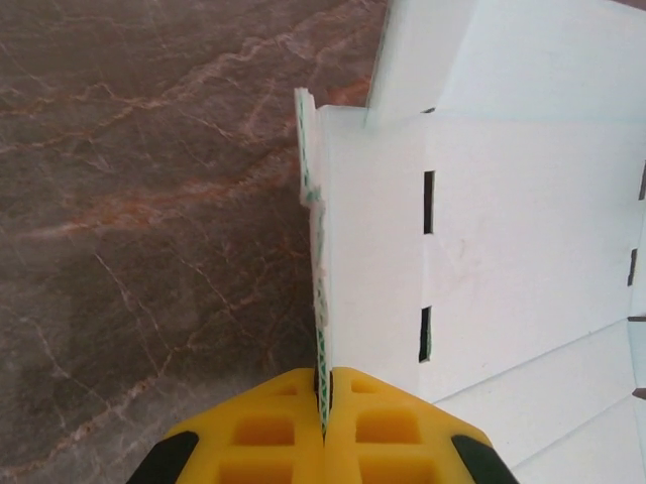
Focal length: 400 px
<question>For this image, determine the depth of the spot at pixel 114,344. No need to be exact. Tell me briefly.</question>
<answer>That's 0.11 metres.</answer>
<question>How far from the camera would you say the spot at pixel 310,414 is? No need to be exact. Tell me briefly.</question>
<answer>It's roughly 0.07 metres from the lens.</answer>
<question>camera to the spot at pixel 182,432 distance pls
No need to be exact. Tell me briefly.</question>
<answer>Around 0.06 metres.</answer>
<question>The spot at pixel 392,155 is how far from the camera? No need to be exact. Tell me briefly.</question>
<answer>About 0.12 metres from the camera.</answer>
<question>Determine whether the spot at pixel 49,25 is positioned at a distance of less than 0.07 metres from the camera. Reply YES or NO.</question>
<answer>NO</answer>
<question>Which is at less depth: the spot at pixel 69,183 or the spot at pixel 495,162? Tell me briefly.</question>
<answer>That would be the spot at pixel 69,183.</answer>
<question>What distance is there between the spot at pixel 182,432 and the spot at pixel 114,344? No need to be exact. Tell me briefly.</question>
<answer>roughly 0.06 metres</answer>
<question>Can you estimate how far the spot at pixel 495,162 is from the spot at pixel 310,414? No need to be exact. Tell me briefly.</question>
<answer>The distance is about 0.12 metres.</answer>
